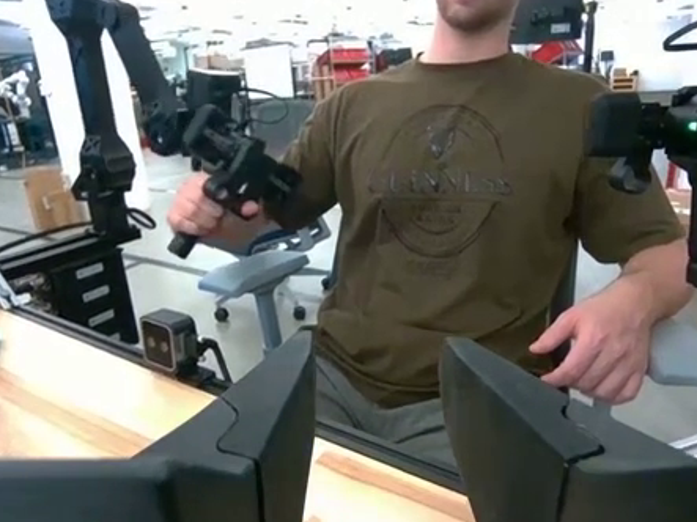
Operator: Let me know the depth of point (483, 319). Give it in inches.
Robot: 24.8
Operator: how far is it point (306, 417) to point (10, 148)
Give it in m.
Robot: 5.383
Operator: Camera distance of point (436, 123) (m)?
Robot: 0.622
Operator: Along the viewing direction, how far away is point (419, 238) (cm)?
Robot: 63.6
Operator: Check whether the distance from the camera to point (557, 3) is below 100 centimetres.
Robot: no
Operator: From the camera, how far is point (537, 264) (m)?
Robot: 0.622
